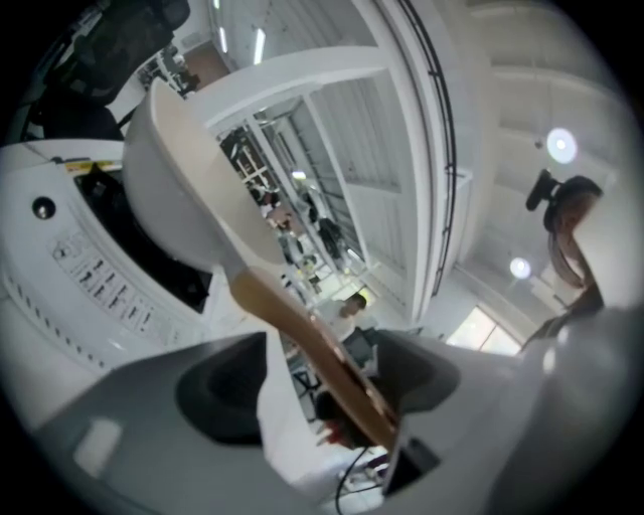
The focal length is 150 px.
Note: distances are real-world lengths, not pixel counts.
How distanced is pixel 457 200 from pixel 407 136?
2.553 meters

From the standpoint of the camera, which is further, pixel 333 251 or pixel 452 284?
pixel 452 284

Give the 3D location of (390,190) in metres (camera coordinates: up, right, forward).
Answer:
(0.919, 0.920, 1.863)

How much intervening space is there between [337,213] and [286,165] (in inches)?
176.78

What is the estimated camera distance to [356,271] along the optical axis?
559.2 cm

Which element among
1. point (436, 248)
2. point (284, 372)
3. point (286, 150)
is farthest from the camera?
point (286, 150)

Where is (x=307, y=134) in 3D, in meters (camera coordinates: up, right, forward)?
(1.090, -0.140, 1.110)

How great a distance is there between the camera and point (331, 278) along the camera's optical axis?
6142 mm

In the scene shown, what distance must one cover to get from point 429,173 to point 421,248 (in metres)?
1.065

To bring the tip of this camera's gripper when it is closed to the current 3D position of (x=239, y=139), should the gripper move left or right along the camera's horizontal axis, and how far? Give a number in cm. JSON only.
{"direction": "left", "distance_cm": 74.5}

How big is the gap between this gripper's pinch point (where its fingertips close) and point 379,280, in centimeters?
542.4

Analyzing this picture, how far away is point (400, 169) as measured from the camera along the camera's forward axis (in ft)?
4.604

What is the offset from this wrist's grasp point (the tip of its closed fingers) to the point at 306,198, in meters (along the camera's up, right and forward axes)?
(0.567, -0.155, 1.143)

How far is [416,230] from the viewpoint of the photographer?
1791 mm

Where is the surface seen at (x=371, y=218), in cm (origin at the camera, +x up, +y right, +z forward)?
(85.3, 105.4, 315.1)

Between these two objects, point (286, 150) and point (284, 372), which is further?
point (286, 150)

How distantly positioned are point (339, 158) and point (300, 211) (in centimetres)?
230.0

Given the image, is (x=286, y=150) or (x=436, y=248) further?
(x=286, y=150)

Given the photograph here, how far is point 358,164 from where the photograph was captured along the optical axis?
2.329 meters

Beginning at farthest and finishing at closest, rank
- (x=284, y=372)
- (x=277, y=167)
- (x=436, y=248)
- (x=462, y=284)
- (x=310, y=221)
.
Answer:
1. (x=462, y=284)
2. (x=436, y=248)
3. (x=310, y=221)
4. (x=277, y=167)
5. (x=284, y=372)

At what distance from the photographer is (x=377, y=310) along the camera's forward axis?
14.747 ft

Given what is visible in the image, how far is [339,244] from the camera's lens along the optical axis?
1.519m

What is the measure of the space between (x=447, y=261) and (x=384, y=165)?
3465mm

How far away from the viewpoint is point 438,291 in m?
4.033

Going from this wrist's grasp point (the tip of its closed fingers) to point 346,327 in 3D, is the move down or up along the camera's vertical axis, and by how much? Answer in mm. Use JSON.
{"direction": "down", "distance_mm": 647}

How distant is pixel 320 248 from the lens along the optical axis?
141.2 centimetres

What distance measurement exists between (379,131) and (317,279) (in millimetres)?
5443
